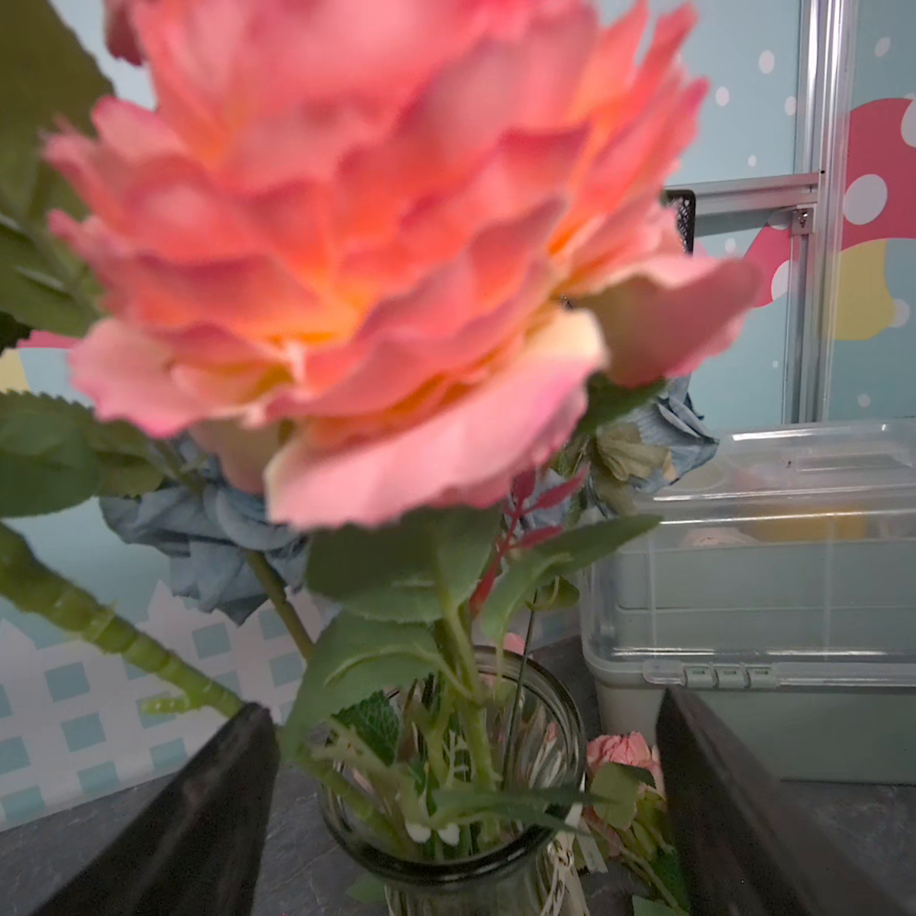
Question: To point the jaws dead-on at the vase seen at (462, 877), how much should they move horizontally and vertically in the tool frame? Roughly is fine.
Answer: Shift it 0 cm left and 9 cm down.

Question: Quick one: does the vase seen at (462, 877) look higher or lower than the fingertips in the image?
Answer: In the image, the vase seen at (462, 877) appears lower than the fingertips.

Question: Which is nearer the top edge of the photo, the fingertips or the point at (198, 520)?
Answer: The point at (198, 520) is nearer the top of the photo than the fingertips.

